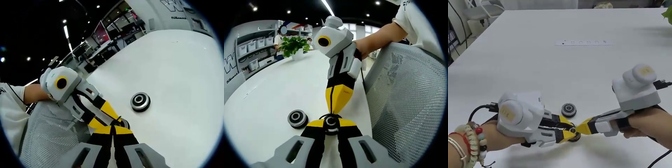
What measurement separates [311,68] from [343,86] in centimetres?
35.9

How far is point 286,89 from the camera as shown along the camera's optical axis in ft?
0.80

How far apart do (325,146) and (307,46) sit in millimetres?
826

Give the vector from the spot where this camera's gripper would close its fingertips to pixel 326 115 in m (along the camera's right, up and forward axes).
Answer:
(-0.018, 0.000, 0.019)

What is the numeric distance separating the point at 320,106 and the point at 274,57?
2.71 meters

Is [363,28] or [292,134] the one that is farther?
[363,28]

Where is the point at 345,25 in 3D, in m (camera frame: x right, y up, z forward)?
(0.818, 4.401, 4.082)

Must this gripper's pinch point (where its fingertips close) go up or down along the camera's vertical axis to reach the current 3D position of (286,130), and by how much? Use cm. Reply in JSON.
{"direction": "down", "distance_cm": 3.8}

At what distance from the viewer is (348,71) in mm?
112

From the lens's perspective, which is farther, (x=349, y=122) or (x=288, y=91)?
(x=288, y=91)

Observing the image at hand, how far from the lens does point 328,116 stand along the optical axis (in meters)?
0.13

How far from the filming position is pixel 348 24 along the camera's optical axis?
3.98m

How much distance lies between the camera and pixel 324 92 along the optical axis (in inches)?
8.85

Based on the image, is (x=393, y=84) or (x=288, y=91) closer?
(x=393, y=84)

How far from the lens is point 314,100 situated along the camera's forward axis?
193mm

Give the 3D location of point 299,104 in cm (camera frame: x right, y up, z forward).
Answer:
(-9.5, -5.1, 18.0)

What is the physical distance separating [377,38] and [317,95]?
0.852ft

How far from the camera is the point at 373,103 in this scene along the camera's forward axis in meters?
0.19

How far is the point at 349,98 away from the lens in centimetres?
11.5

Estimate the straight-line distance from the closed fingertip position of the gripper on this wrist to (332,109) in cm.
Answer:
2.0

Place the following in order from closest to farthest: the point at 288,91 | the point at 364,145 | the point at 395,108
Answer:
1. the point at 364,145
2. the point at 395,108
3. the point at 288,91

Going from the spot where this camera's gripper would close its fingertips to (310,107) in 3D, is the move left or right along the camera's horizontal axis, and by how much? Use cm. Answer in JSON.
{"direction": "left", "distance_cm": 6.3}

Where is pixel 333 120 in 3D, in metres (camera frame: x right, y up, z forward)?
(-0.001, -0.064, 0.125)

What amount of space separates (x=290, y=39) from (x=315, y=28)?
17.944 feet

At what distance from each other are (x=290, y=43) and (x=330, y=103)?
765 millimetres

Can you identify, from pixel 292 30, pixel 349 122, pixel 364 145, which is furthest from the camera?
pixel 292 30

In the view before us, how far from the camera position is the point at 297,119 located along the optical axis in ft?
0.39
